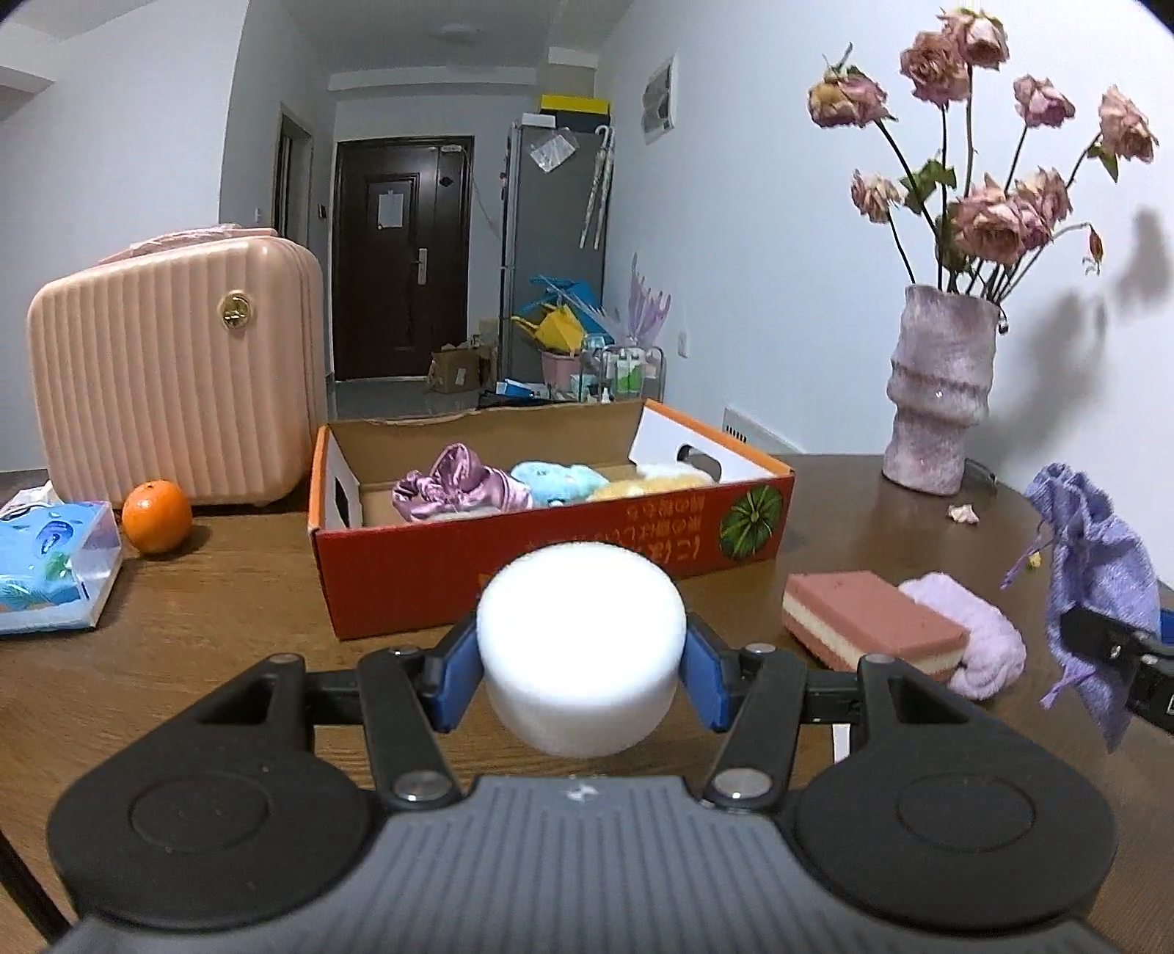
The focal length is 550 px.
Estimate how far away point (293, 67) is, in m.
2.310
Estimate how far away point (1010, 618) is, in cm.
32.5
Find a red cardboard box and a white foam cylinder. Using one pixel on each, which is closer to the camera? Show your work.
Red cardboard box: at (416, 574), depth ≈ 28.8 cm
White foam cylinder: at (580, 646), depth ≈ 12.4 cm
Compare the depths: 12.4 < 28.8
Closer to the camera: white foam cylinder
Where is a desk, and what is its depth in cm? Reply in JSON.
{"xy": [220, 588], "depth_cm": 31.6}
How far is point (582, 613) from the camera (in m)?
0.131
